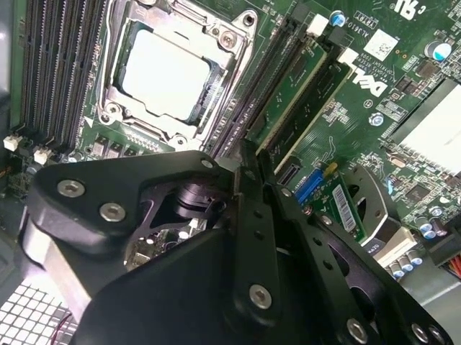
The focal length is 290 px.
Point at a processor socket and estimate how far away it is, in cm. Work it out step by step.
Pixel: (180, 60)
Edge pixels: (110, 60), (237, 84)
Apparent span = sqrt((237 - 110)**2 + (84 - 60)**2) = 129 px
Physical span ~ 7.4 cm
Depth = focal length * physical span / apparent span = 290 * 7.4 / 129 = 16.6 cm
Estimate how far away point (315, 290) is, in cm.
7.6
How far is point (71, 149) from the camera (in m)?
0.201
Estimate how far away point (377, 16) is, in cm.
14.0
